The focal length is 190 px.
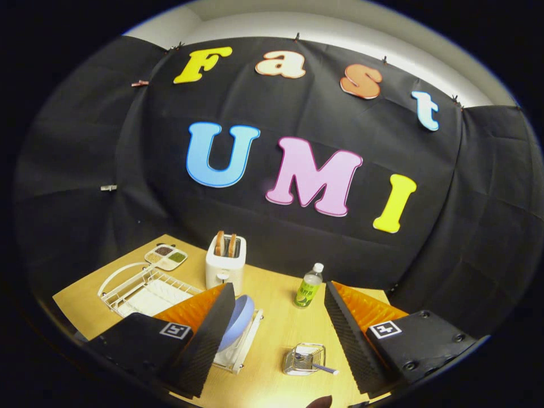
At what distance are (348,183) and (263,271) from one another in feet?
1.785

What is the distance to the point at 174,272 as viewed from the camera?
582 mm

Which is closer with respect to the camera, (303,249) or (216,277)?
(216,277)

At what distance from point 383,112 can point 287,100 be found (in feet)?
1.438

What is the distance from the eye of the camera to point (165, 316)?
76 millimetres

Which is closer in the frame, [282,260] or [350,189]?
[350,189]

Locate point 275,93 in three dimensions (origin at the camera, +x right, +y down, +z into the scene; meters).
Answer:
(0.004, -0.549, 0.666)

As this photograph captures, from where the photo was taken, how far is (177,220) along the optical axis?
850mm

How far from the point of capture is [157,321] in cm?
6.2

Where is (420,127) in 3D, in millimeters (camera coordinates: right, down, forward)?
(713, -449, 613)

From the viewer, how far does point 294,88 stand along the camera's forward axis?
0.652 metres

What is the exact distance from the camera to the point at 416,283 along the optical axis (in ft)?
2.382

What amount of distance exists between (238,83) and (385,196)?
89.0 centimetres

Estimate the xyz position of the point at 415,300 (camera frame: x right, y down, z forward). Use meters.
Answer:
(0.813, 0.632, 0.679)

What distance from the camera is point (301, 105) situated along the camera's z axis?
0.668 meters

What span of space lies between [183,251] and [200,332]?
0.776m

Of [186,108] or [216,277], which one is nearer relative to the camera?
[216,277]

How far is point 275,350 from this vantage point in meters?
0.338

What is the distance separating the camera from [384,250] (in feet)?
2.491

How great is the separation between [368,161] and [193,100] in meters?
0.869

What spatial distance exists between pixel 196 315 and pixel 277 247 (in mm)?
736
